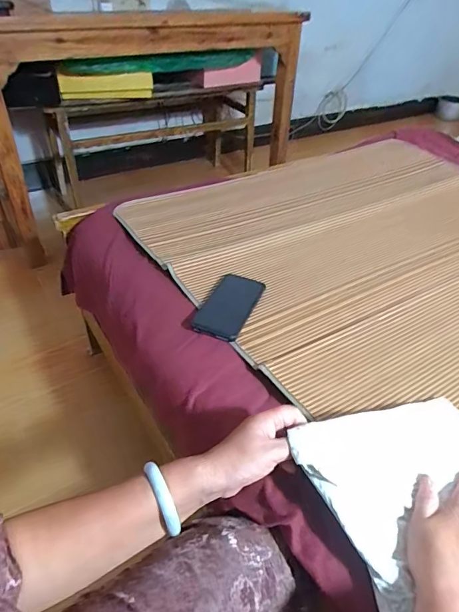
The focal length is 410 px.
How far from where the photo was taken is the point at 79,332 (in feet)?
4.20

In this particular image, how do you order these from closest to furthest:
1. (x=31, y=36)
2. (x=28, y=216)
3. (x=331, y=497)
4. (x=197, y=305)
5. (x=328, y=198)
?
1. (x=331, y=497)
2. (x=197, y=305)
3. (x=328, y=198)
4. (x=31, y=36)
5. (x=28, y=216)

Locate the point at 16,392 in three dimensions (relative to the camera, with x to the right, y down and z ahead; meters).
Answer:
(-0.589, 0.240, 1.144)

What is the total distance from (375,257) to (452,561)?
0.60m

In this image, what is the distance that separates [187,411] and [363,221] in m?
0.67

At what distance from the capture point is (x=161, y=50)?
141.6 cm

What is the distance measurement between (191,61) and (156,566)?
1.60 meters

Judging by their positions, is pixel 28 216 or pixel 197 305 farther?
pixel 28 216

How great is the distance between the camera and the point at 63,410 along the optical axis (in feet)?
3.56

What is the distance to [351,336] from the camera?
68.4 centimetres

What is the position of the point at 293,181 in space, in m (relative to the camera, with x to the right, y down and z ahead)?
(0.171, -0.331, 1.105)

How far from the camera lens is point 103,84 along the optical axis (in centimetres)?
157.4

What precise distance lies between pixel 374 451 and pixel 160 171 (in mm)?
2232

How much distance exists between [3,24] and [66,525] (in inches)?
51.77

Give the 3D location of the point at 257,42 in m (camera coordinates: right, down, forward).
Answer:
(0.106, -0.990, 1.554)

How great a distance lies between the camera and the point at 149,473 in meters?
0.42

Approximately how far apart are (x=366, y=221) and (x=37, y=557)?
91.6 cm

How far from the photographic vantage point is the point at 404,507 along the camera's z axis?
0.45m

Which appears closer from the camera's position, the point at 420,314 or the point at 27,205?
the point at 420,314

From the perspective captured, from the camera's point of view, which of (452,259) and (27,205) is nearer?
(452,259)

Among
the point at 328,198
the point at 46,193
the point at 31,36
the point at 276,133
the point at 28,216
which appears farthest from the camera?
the point at 46,193

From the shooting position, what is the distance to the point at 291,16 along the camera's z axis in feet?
5.08

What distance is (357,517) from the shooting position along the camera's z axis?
1.403 ft
